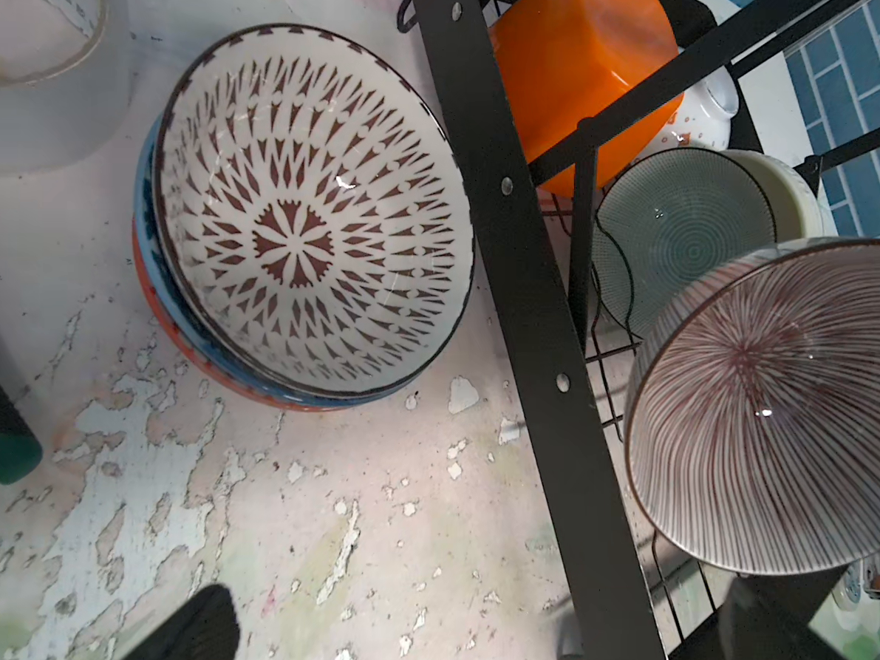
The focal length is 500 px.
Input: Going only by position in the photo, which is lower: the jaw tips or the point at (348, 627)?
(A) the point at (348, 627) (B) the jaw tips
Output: (A) the point at (348, 627)
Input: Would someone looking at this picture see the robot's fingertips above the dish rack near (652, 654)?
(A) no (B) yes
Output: (B) yes
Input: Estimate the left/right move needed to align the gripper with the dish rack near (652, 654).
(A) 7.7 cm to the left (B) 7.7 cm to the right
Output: (B) 7.7 cm to the right
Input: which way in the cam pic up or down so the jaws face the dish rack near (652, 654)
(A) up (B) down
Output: (B) down
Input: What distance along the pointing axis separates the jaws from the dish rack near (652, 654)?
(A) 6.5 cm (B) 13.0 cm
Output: (A) 6.5 cm
